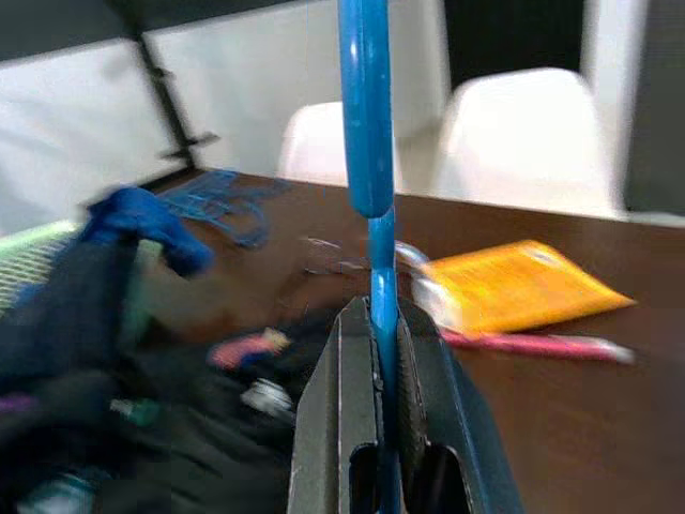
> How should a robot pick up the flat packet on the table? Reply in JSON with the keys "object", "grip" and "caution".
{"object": "yellow-orange packet", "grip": "pinch it gently by a free edge or corner", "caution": "keep clear of the red stick-like item beside it"}
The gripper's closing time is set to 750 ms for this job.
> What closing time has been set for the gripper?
The gripper's closing time is set to 750 ms.
> What's the distance to the blue bar at pixel (369, 160) from the camera position?
82 mm
> Which object lies further away from the lens, the spot at (557, 418) or the spot at (529, 261)?
the spot at (529, 261)
> What's the range from the camera to the spot at (244, 347)?
340 mm
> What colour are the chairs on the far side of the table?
White
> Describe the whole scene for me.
A dark gripper holds a blue, rod-like object upright over a brown table. On the table are a yellow-orange packet, a red stick-like item, a tangle of blue cord and a heap of dark cloth with small items on it. White chairs stand behind the table, and part of a light green basket shows at the left.
> Give the depth of the spot at (274, 398) relative to the camera.
285 mm
